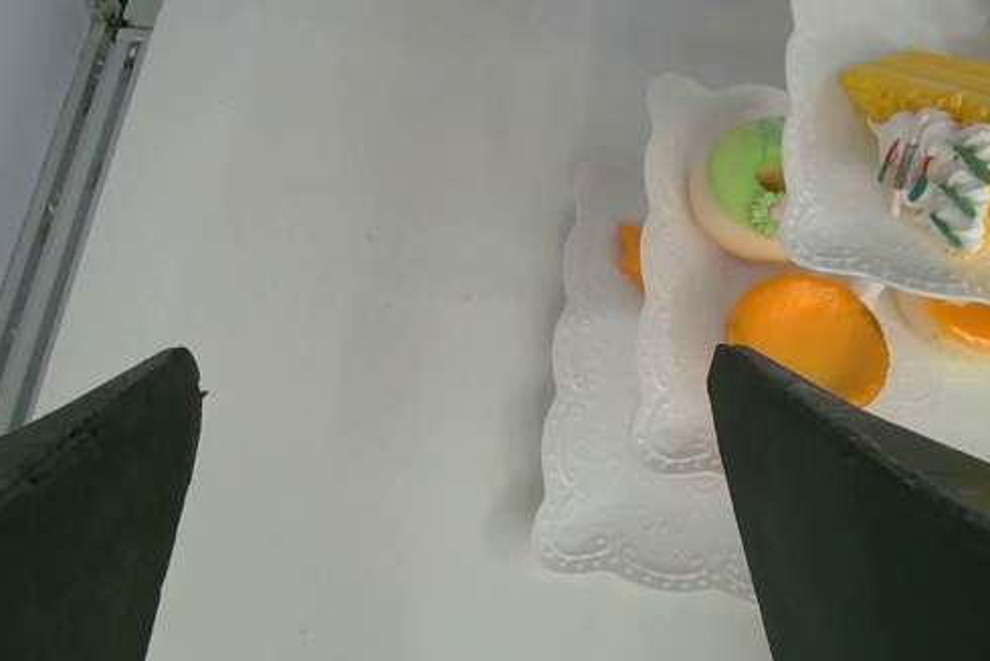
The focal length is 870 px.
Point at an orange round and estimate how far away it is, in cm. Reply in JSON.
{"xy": [803, 320], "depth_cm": 34.5}
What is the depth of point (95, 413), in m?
0.11
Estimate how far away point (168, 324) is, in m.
0.52
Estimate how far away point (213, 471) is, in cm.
47.8
